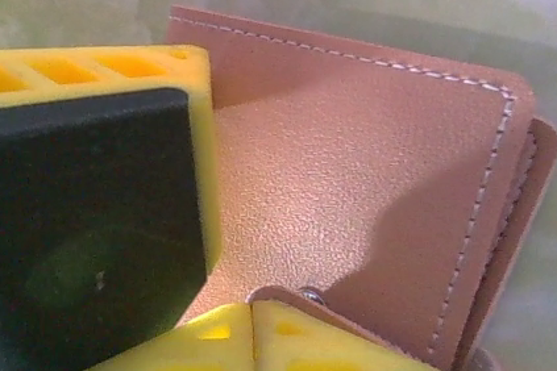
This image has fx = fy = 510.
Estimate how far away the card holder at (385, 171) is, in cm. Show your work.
Real size ≈ 4.8 cm
Edges: (320, 297), (372, 45)
Size in the image = √((372 − 320)² + (297 − 45)²) = 257 px
Distance = focal length × real size / size in the image = 510 × 4.8 / 257 = 9.5 cm
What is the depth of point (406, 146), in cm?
8.7
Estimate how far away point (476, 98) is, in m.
0.081
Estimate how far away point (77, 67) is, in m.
0.070
